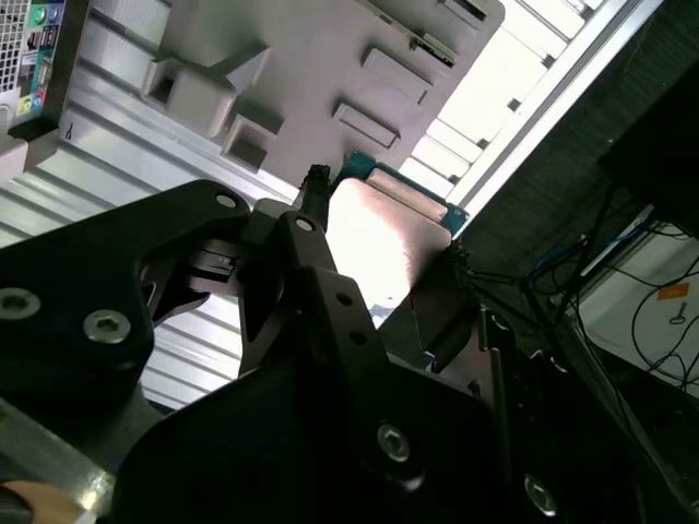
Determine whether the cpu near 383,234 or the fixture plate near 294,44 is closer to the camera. The cpu
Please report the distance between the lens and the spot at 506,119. 36.9 cm
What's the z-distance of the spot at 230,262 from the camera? 10.4 cm
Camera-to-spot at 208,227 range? 9.6 cm
